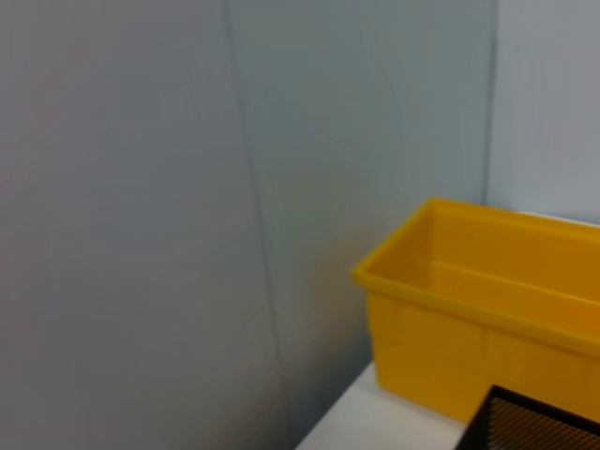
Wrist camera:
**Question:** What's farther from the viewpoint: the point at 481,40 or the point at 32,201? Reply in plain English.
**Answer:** That would be the point at 481,40.

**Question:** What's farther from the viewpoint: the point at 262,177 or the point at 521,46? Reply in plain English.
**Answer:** That would be the point at 521,46.

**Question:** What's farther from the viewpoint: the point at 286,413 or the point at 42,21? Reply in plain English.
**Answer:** That would be the point at 286,413.

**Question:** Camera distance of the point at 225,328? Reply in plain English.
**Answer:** It's 40.8 cm away.

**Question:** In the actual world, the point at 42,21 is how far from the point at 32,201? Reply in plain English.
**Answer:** ~8.4 cm

